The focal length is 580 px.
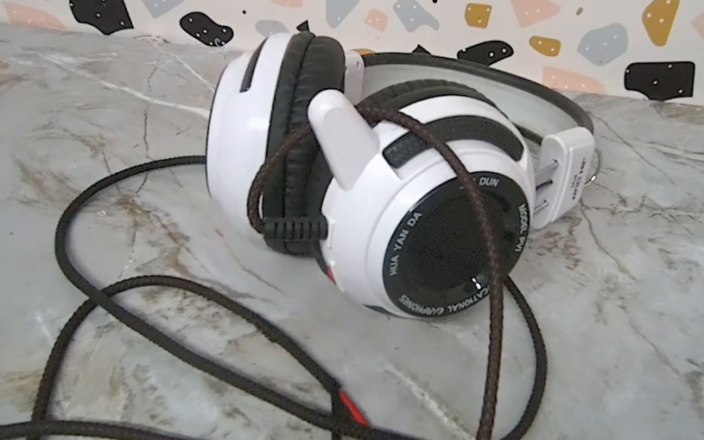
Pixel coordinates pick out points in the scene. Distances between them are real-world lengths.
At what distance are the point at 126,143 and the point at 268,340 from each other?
188 millimetres

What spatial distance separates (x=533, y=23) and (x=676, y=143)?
14.8 cm

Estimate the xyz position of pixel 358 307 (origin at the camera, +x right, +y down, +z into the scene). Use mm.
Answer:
(5, 38, 279)

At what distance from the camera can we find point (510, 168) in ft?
0.736

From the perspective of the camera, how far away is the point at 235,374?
0.794 ft

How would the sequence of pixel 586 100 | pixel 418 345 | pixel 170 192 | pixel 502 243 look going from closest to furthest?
pixel 502 243, pixel 418 345, pixel 170 192, pixel 586 100

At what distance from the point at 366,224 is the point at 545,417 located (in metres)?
0.103

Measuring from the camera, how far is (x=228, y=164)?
0.841 feet

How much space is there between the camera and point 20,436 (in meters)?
0.232

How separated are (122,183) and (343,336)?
16.9 centimetres

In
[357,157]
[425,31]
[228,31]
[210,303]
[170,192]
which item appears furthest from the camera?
[228,31]

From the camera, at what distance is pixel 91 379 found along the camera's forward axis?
0.253 metres

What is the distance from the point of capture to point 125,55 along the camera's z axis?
487 mm

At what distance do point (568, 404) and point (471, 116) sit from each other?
0.386 feet

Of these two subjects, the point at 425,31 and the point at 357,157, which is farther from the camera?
the point at 425,31

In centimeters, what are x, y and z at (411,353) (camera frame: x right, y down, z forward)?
(2.8, 5.4, 25.8)

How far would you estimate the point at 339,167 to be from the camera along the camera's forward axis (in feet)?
0.710

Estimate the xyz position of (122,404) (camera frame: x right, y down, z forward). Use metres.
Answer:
(-0.088, 0.066, 0.244)

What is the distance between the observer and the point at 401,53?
50.2cm

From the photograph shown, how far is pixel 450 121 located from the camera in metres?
0.220

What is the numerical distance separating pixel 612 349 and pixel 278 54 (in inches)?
7.60

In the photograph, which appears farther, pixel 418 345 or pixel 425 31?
pixel 425 31

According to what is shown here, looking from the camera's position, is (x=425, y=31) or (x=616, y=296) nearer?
(x=616, y=296)
